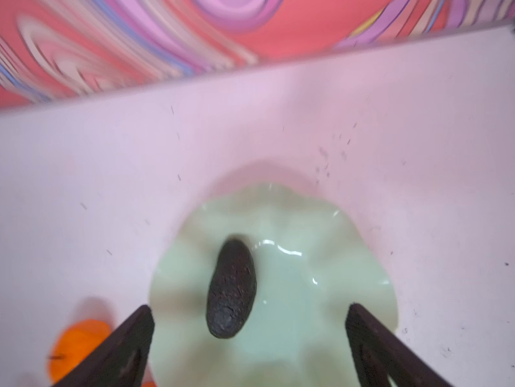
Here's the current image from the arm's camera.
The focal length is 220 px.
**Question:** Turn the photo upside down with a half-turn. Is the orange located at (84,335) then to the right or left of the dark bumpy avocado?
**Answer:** Right.

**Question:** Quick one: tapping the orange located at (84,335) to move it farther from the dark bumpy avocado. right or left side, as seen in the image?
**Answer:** Right.

